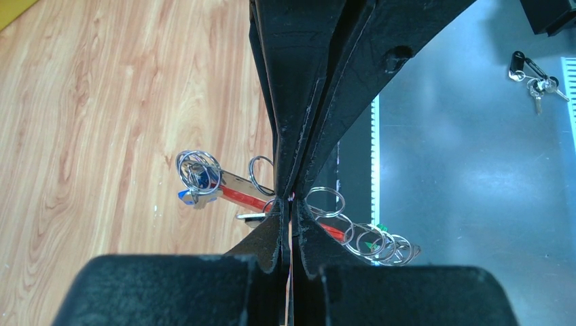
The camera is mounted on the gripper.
### Is it the case that the surface at x=174, y=173 lies farther from the camera than the surface at x=411, y=297? Answer in JSON.
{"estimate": true}

### How far into the scene is the surface at x=238, y=155, counting from the camera (cm)? No need to be exact. Answer in JSON.
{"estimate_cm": 47}

### depth from camera for the surface at x=253, y=116
(Unit: cm) No need to be exact. Answer in JSON.
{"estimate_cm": 48}

### Taking 22 cm as the threshold, is the surface at x=457, y=92 beyond it from the camera? Answer in JSON.
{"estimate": true}

### At what distance from the camera does the surface at x=197, y=92 appear (cm)? No need to be exact. Answer in JSON.
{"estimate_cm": 49}

### Say the depth of the surface at x=171, y=40. (Unit: cm) No need to be exact. Answer in JSON.
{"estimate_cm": 51}

### Determine the distance from the surface at x=457, y=92 to the surface at x=238, y=155. (Unit: cm) No need to be exact. Answer in JSON.
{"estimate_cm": 39}

